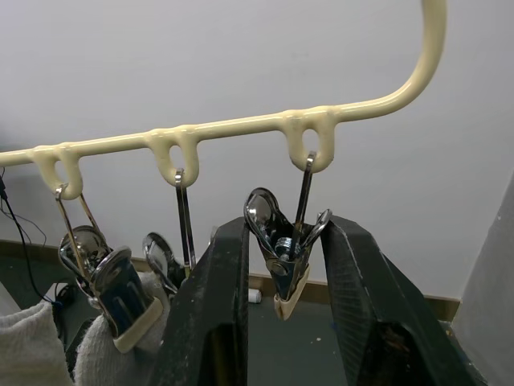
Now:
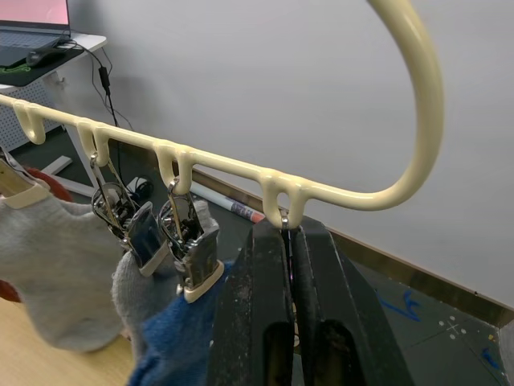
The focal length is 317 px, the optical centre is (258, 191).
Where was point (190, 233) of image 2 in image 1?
moved
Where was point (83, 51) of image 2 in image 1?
out of view
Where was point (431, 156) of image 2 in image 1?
moved
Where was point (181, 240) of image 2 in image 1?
moved
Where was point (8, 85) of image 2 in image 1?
out of view
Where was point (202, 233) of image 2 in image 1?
moved
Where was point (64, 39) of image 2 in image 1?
out of view
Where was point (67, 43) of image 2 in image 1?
out of view
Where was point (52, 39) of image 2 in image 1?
out of view
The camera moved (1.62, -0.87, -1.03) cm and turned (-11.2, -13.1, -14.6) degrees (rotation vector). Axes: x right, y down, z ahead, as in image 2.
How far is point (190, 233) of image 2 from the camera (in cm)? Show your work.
Match in image 1: it moved, so can't triangulate
Depth ≈ 11.6 cm
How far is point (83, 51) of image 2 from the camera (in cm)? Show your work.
Match in image 1: out of view, so can't triangulate
Depth ≈ 92.6 cm
